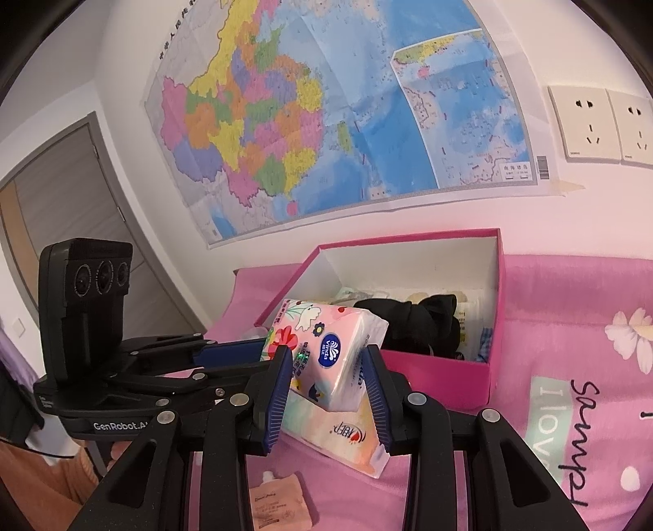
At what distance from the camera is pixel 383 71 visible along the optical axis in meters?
0.216

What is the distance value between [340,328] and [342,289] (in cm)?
32.1

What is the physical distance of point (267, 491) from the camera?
180 millimetres

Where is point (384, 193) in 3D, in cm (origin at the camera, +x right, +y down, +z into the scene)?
(7.9, -12.9, 33.3)

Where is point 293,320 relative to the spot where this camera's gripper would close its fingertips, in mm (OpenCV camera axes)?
(-22, -16, 20)

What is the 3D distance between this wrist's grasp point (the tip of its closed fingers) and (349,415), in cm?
10.1

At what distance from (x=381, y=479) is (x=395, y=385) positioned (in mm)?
163

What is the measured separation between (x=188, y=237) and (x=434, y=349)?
39.23 inches

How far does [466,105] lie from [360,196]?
207 mm

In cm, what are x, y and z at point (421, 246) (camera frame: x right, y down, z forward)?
(12.1, -5.0, 30.9)

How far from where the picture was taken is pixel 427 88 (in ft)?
0.676

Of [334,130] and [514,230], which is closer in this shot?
[514,230]

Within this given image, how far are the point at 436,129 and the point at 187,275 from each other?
1.368 meters

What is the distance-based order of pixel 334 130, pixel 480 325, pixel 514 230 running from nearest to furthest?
pixel 480 325, pixel 514 230, pixel 334 130

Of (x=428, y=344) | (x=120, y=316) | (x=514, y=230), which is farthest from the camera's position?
(x=514, y=230)

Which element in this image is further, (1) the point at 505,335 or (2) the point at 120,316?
(1) the point at 505,335

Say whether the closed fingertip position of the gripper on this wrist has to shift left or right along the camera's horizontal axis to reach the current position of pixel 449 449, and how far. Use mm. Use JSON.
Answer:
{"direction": "right", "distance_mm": 31}

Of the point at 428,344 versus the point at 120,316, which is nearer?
the point at 120,316

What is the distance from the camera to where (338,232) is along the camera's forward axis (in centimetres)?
43.7

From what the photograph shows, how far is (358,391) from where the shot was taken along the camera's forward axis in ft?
0.397

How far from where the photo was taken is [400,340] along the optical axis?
0.194 meters

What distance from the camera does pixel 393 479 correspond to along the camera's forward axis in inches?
6.63

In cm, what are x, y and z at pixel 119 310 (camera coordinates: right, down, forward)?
(-11.9, 1.4, 10.6)

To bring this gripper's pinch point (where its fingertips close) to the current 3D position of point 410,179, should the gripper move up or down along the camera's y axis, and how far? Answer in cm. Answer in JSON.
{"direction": "up", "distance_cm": 17.6}

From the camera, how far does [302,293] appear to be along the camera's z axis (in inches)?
15.15

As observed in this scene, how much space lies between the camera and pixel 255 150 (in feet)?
1.356
